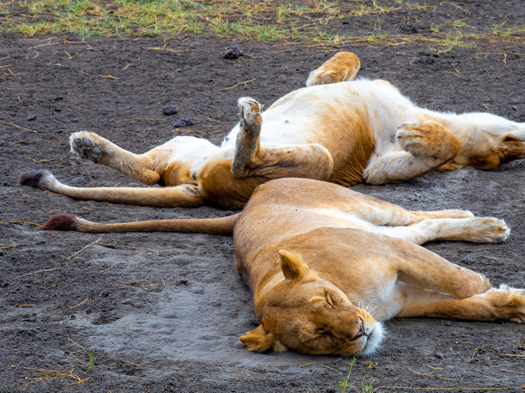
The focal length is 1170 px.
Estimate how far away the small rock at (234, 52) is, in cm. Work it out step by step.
Edge pixels: (223, 54), (243, 54)
Physical size ≈ 27.9 cm
Apparent size = 243 - 223 = 20 px
Depth = focal length * physical size / apparent size = 1170 * 27.9 / 20 = 1632.2 cm
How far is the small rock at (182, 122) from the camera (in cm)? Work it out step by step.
Edge pixels: (173, 125), (194, 121)
Physical size ≈ 24.5 cm
Apparent size = sqrt((194 - 173)^2 + (125 - 121)^2) = 21 px
Depth = focal length * physical size / apparent size = 1170 * 24.5 / 21 = 1365.0 cm
